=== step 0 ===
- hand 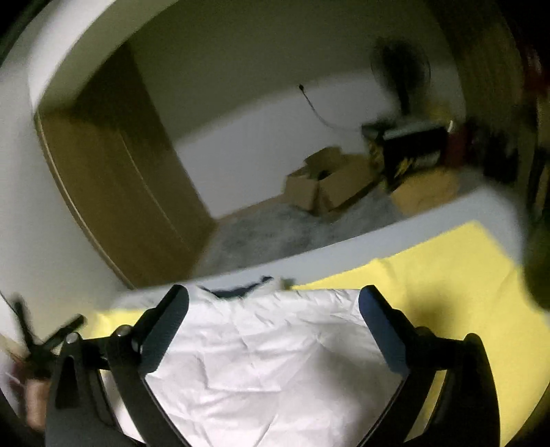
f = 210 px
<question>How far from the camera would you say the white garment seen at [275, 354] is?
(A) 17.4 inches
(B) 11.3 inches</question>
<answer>(B) 11.3 inches</answer>
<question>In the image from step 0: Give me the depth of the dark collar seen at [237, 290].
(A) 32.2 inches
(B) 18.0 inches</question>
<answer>(B) 18.0 inches</answer>
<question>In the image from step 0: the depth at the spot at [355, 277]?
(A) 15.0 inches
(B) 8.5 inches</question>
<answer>(A) 15.0 inches</answer>
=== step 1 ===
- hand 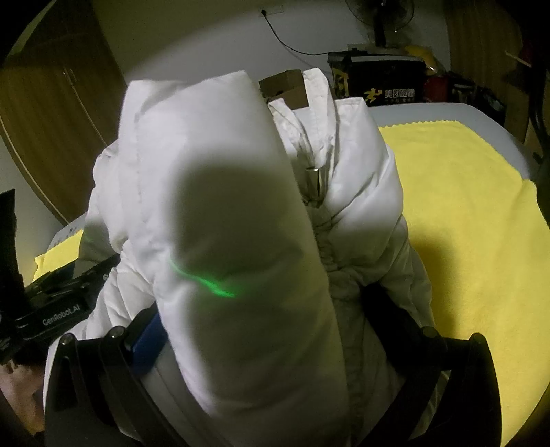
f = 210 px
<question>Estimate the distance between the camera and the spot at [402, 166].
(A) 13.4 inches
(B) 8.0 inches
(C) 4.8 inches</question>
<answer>(B) 8.0 inches</answer>
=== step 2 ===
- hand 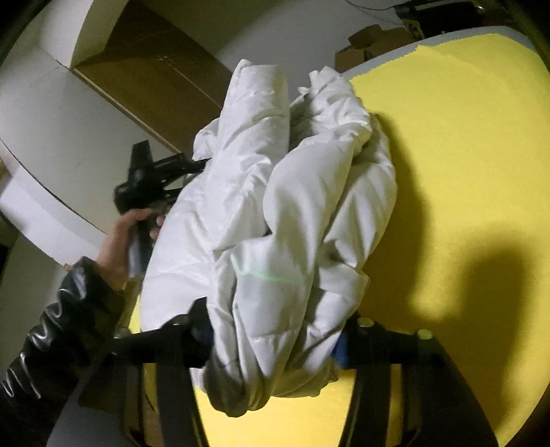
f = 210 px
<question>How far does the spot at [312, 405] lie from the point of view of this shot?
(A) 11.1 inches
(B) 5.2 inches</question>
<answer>(B) 5.2 inches</answer>
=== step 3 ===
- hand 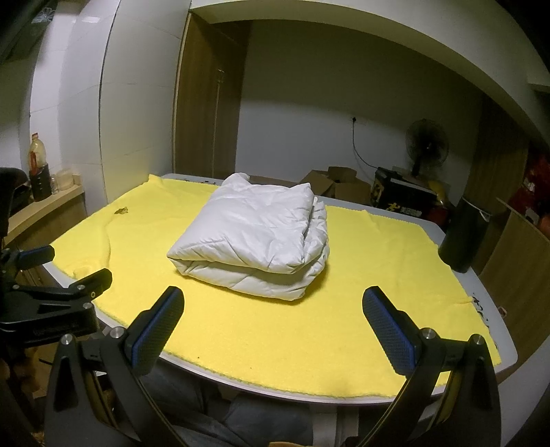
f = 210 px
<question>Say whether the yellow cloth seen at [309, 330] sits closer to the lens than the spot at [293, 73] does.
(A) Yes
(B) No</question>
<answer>(A) Yes</answer>
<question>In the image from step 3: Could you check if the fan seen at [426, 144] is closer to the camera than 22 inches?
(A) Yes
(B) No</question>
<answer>(B) No</answer>
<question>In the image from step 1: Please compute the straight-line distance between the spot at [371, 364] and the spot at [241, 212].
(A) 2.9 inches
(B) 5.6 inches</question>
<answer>(A) 2.9 inches</answer>
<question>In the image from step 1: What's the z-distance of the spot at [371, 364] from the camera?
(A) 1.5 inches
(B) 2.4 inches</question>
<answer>(B) 2.4 inches</answer>
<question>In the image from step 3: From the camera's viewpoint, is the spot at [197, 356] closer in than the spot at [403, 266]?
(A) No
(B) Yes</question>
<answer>(B) Yes</answer>
